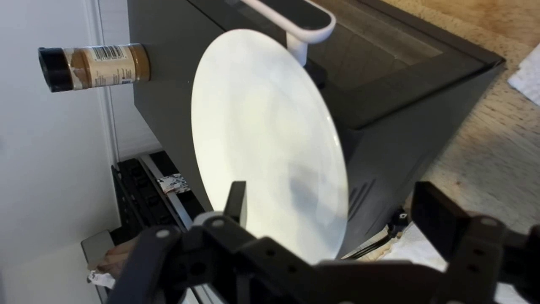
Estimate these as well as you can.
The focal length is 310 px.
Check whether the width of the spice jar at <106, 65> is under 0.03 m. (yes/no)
no
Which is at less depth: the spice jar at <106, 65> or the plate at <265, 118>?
the plate
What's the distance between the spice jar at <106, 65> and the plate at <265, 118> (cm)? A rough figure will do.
24 cm
